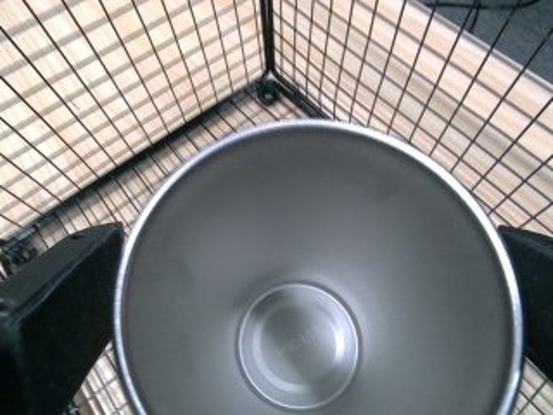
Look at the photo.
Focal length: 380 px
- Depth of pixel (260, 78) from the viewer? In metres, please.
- Around 0.259 metres.
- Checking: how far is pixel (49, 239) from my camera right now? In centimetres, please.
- It's about 21.6 centimetres away.
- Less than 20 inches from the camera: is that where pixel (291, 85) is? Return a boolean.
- True
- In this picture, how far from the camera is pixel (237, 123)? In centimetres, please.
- Pixel (237, 123) sits about 24.9 centimetres away.
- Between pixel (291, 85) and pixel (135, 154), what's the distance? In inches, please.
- The distance is about 4.4 inches.
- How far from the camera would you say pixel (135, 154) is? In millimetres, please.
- Close to 237 millimetres.
